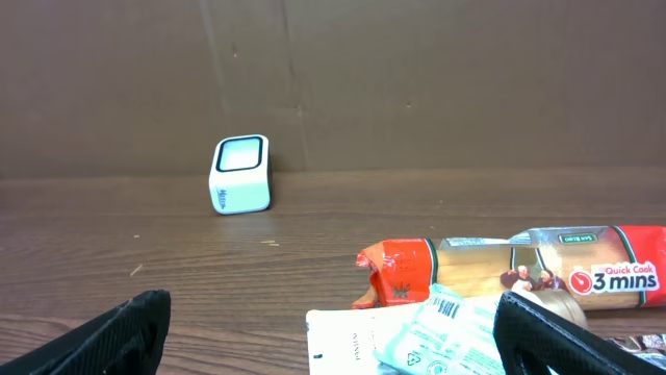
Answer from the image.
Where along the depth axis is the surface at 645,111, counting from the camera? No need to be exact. The depth is 517 mm.
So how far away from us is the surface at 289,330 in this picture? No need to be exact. The depth is 316 mm.
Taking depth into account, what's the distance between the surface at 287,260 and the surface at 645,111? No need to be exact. Looks like 587 mm.
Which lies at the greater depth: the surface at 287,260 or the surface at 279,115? That would be the surface at 279,115.
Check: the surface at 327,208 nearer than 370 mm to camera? No.
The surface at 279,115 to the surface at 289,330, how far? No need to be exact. Roughly 407 mm in a straight line.
